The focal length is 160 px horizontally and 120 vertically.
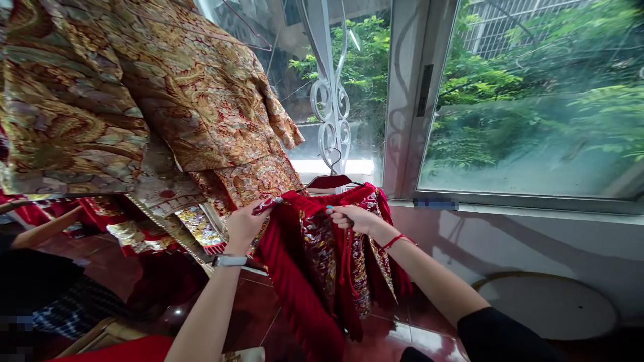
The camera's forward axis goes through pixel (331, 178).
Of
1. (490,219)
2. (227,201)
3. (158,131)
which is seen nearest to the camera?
(158,131)

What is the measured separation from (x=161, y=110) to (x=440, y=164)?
7.557 feet

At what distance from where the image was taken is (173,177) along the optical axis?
0.430 meters

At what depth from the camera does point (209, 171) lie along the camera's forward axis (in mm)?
434

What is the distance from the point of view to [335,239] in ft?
1.389

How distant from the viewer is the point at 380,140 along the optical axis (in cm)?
68.2

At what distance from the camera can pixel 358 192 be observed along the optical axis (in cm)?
46.1

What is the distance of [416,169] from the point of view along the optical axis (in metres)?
0.711

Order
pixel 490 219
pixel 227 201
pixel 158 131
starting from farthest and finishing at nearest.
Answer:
1. pixel 490 219
2. pixel 227 201
3. pixel 158 131

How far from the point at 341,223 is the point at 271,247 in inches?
7.45

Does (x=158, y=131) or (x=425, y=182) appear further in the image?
(x=425, y=182)

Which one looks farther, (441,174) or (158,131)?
(441,174)

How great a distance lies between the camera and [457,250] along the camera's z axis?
0.887m

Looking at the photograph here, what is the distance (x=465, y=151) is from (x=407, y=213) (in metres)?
1.897

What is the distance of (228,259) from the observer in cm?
28.8

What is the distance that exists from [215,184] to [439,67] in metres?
0.789

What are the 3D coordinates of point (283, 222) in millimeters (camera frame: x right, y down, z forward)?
(-119, 144, 398)

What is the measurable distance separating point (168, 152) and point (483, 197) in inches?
45.27

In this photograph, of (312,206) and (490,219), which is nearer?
(312,206)

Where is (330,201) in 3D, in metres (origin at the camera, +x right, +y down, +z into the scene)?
(-0.001, 0.082, 0.456)

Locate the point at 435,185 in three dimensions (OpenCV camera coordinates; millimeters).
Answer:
(485, 38, 749)

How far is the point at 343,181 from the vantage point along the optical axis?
42.1 cm

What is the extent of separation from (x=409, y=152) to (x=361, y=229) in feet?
1.705
